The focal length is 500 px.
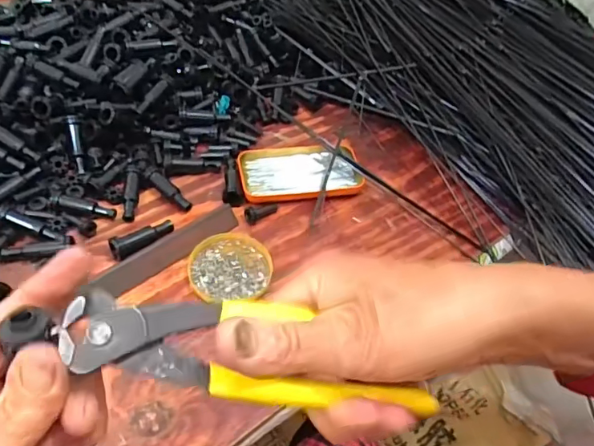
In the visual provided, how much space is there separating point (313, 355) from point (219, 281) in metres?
0.315

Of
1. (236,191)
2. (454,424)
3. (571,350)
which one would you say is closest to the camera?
(571,350)

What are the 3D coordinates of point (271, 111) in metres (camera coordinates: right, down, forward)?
(-0.035, -0.151, 0.686)

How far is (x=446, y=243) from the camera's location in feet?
1.842

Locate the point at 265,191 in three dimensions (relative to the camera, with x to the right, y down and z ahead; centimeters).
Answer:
(-3.7, -3.8, 60.0)

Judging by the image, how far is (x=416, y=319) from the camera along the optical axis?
200mm

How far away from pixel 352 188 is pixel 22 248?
0.363m

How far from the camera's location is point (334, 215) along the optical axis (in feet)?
1.931

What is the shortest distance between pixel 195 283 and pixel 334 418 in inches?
12.11

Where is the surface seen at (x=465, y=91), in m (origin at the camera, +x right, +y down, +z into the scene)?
(0.211, -0.165, 0.634)

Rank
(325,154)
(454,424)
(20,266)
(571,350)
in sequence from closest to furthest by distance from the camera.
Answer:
1. (571,350)
2. (20,266)
3. (325,154)
4. (454,424)

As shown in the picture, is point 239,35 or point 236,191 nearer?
point 236,191

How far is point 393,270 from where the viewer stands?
215 mm

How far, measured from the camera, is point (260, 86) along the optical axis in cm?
70.3

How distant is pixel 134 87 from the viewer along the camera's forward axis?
623mm

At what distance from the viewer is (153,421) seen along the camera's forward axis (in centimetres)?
41.6

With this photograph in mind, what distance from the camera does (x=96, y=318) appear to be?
7.80 inches

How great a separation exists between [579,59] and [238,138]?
0.442m

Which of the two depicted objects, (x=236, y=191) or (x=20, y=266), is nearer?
(x=20, y=266)

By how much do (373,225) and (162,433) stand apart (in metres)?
0.318

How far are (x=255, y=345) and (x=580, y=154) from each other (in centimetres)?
52.5

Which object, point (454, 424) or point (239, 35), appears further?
point (454, 424)

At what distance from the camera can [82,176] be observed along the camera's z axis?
56.5 cm
